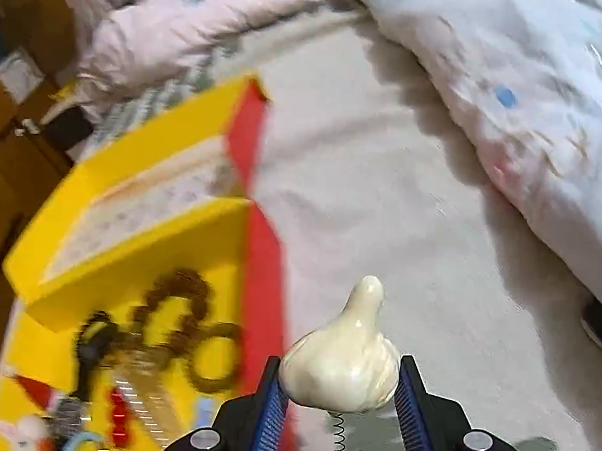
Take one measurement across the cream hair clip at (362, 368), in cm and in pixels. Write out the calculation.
Actual span ≈ 2.9 cm
Endpoints: (322, 327), (392, 399)
Apparent span = √((392 − 322)² + (399 − 327)²) = 100 px
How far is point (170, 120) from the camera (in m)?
0.49
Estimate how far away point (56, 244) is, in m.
0.42
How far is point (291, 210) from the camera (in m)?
0.35
